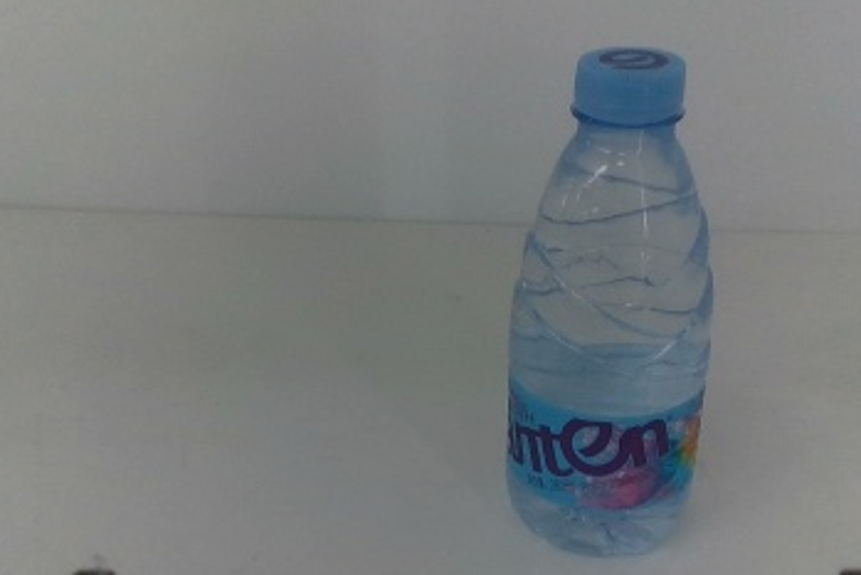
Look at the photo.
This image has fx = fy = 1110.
Prompt: Which of the bottle @ (610, 312) or the blue cap @ (627, 75) would be the wrong answer to 'which is smaller in real life?'
Answer in JSON.
Response: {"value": "the bottle"}

Prompt: If a gripper is opened to exactly fit the bottle @ (610, 312) and then used on the blue cap @ (627, 75), would the opening be too narrow or too wide? Answer in JSON.
Response: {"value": "too wide"}

Prompt: Because of the bottle @ (610, 312), which side of the frame is the safe lane, left or right? Answer in JSON.
Response: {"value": "left"}

Prompt: If the arm reached for the image centre instead of the bottle @ (610, 312), which way would it be off from the bottle @ (610, 312), right or left? Answer in JSON.
Response: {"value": "left"}

